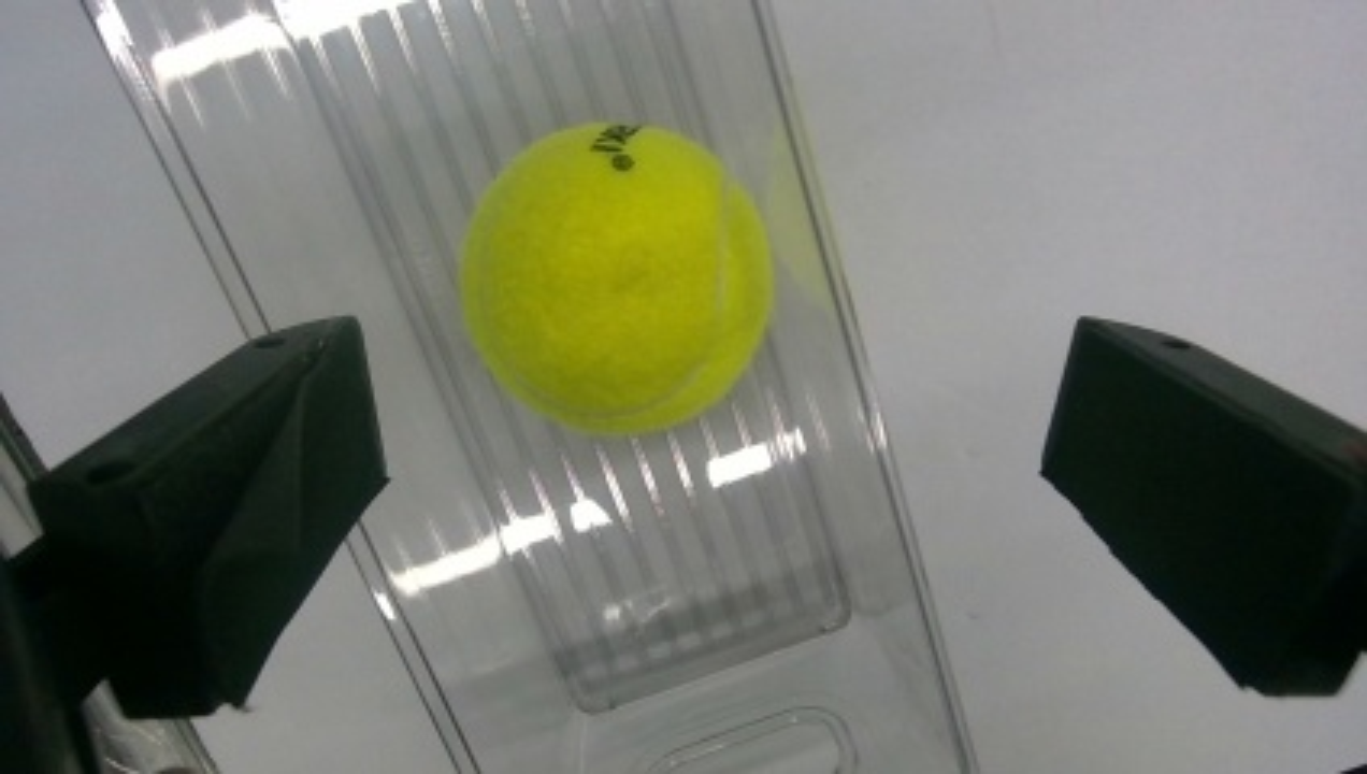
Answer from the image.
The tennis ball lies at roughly 12.6 centimeters from the camera.
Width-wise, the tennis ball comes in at 6.1 centimeters.
